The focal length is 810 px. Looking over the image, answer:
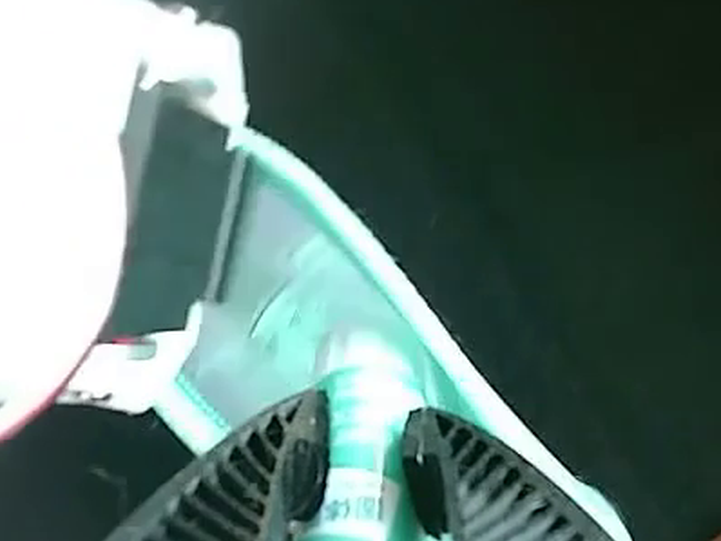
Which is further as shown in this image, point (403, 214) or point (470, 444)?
point (403, 214)

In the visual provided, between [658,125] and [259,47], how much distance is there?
0.194 m

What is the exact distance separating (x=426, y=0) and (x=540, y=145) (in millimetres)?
97

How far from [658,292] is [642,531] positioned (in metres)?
0.102

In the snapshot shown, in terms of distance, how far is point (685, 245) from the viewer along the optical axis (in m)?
0.357

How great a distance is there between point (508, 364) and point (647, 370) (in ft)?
0.194

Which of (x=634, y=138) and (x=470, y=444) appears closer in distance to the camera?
(x=470, y=444)

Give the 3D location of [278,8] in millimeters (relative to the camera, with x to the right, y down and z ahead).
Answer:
(-39, -127, 405)

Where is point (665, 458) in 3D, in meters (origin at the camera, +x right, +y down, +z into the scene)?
(0.124, 0.077, 0.322)

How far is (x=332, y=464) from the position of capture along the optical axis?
0.129 meters

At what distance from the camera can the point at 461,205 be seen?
36.8 centimetres

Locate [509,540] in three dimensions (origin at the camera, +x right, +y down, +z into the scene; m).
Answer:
(0.018, 0.033, 0.097)

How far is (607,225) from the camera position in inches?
14.23

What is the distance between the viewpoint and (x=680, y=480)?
1.046 feet

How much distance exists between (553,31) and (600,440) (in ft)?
0.670

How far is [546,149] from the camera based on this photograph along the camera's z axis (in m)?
0.378

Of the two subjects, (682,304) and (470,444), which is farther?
(682,304)

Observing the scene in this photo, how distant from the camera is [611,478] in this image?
321mm

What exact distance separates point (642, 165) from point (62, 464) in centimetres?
28.1

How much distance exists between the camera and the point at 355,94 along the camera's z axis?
0.391 m

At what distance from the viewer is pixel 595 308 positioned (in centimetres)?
34.7
